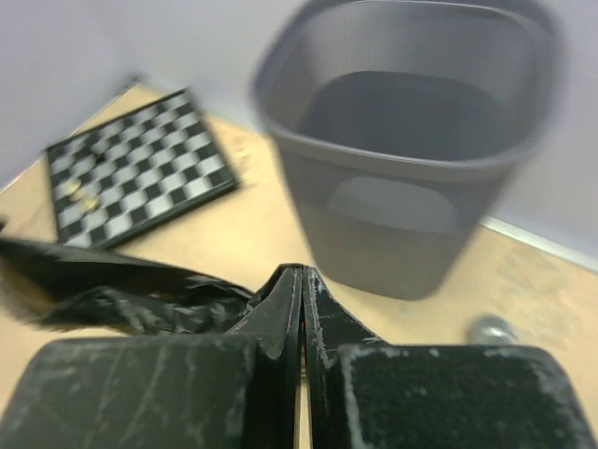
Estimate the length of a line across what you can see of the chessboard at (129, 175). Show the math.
Actual size: about 30.7 cm
Edges: (54, 208), (214, 139)
Size in the image = sqrt((214 - 54)^2 + (208 - 139)^2) = 174 px
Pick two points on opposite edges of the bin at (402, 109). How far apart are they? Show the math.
Actual size: about 18.5 cm
Edges: (278, 149), (533, 149)
Size in the image = 533 - 278 = 255 px
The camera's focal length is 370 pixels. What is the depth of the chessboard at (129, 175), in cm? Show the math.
Depth = focal length * actual size / size in the image = 370 * 30.7 / 174 = 65.3 cm
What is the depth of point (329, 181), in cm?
31.1
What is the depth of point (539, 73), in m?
0.321
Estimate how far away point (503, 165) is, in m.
0.243
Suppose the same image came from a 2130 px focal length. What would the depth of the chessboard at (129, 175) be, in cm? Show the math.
Depth = focal length * actual size / size in the image = 2130 * 30.7 / 174 = 375.8 cm
